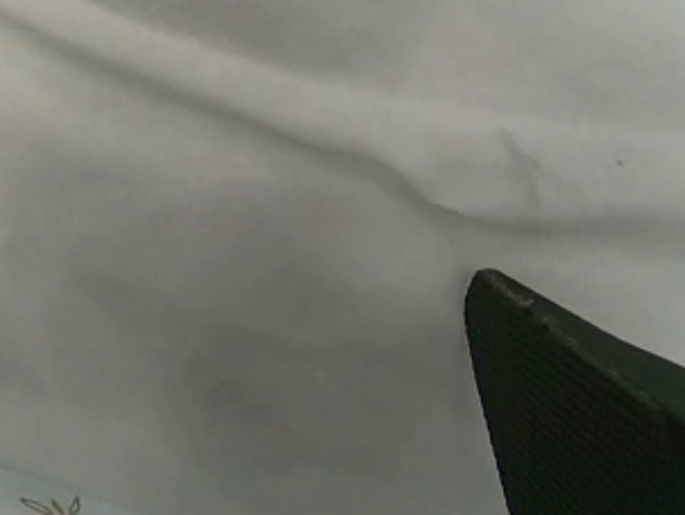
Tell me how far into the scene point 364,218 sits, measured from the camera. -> 0.159 m
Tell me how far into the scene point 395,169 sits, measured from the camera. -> 0.155 m
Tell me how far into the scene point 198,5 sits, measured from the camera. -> 0.147 m
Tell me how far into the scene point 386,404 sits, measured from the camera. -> 0.173 m
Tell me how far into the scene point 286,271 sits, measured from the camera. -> 0.165 m
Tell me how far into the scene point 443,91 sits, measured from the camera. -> 0.149 m
